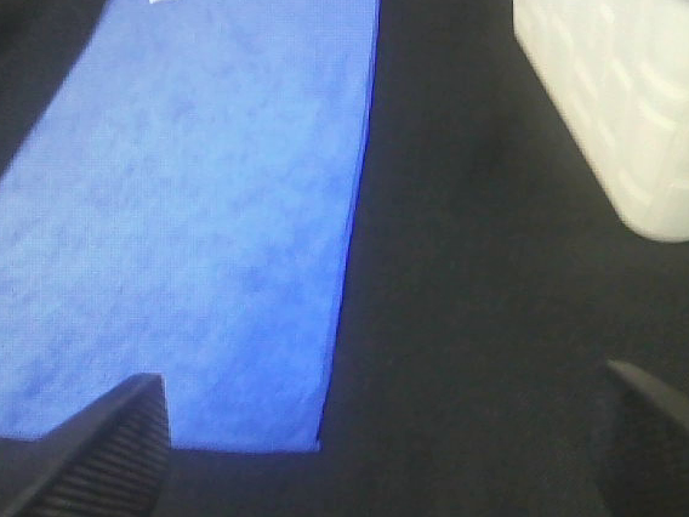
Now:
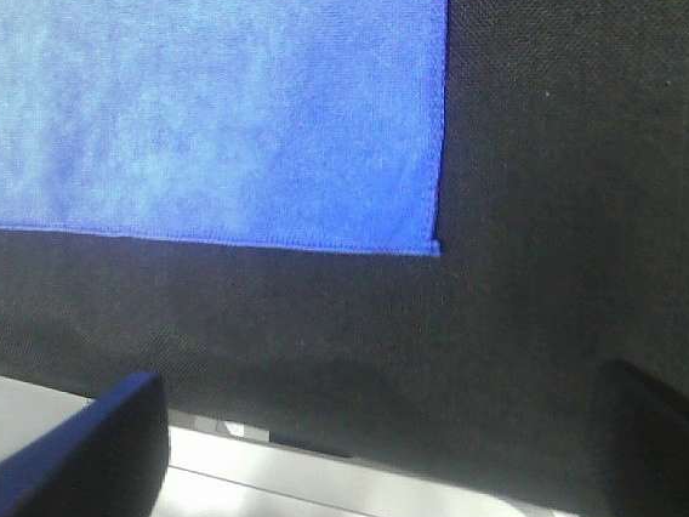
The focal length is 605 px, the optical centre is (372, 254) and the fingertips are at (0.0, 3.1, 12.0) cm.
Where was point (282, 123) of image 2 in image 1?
[222, 367]
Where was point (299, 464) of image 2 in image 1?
out of view
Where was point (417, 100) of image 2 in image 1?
[316, 359]
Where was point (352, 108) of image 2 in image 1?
[272, 360]
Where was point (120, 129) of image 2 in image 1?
[93, 367]
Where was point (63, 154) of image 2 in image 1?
[36, 381]
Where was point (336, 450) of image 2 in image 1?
out of view
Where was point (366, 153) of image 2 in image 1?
[277, 387]
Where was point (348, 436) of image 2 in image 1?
out of view
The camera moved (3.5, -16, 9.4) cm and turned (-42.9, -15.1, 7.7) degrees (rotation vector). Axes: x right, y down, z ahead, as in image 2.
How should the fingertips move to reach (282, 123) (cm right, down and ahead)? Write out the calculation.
In image 1: (222, 367)
Lens distortion: small
With the camera's turn undone = (222, 367) rotated by (42.9, 15.1, -7.7) degrees = (366, -115)
Parallax in y = -115 - 123 = -238 px
Pixels from centre = -115 - 254 = -369 px
Depth = (focal length * move down - pixels from centre * move ahead) / parallax = (605 * (-16) - (-369) * 9.4) / (-238) = (-9680 - (-3468.6)) / (-238) = -6211.4 / (-238) = 26.1 cm
Right of the camera = (x - centre x) * depth / focal length = (282 - 372) * 26.1 / 605 = -3.9 cm
Down from the camera = (y - centre y) * depth / focal length = (123 - 254) * 26.1 / 605 = -5.7 cm
Offset = (right, down, depth) - fingertips = (-3.9, -5.7, 26.1) - (0.0, 3.1, 12.0) = (-3.9, -8.8, 14.1) cm
Between the fingers? no
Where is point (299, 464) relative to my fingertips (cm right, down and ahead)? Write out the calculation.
In image 1: out of view, so can't triangulate
Depth by eye: about 27.9 cm
Right of the camera = (x - centre x) * depth / focal length = (299 - 372) * 27.9 / 605 = -3.4 cm
Down from the camera = (y - centre y) * depth / focal length = (464 - 254) * 27.9 / 605 = 9.7 cm
Offset = (right, down, depth) - fingertips = (-3.4, 9.7, 27.9) - (0.0, 3.1, 12.0) = (-3.4, 6.6, 15.9) cm
Between the fingers? no
